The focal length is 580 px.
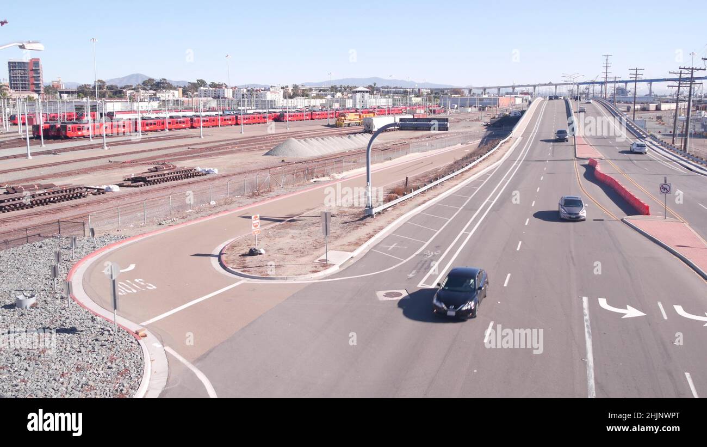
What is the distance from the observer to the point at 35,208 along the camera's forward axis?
3612 cm

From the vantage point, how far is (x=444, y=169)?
5766 cm

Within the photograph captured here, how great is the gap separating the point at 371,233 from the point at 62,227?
1637cm

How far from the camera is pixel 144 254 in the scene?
972 inches

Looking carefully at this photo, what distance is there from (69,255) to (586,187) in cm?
3420

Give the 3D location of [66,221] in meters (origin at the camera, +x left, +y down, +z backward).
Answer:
(14.59, -0.08, -29.64)

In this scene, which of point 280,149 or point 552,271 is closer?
point 552,271

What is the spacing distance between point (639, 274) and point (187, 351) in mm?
16000

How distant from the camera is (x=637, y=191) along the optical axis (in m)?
40.7

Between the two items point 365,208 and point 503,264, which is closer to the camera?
point 503,264

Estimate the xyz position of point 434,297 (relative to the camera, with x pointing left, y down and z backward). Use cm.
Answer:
(-240, 218, -1720)

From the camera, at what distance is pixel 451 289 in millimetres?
17391

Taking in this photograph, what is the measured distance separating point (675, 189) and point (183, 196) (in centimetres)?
3449

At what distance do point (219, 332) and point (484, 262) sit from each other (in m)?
11.3

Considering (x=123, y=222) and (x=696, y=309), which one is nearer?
(x=696, y=309)

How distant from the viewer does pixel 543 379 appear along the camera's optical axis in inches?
508

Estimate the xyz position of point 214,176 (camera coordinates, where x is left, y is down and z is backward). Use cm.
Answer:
(1207, -409, -5050)

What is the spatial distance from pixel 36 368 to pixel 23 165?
161 feet

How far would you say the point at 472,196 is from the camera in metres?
39.3

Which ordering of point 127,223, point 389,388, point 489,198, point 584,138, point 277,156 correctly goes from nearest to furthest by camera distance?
point 389,388 < point 127,223 < point 489,198 < point 277,156 < point 584,138

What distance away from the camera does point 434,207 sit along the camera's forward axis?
35.1m

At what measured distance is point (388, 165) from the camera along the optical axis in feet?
197

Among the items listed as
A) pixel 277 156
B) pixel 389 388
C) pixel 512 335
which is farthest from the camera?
pixel 277 156
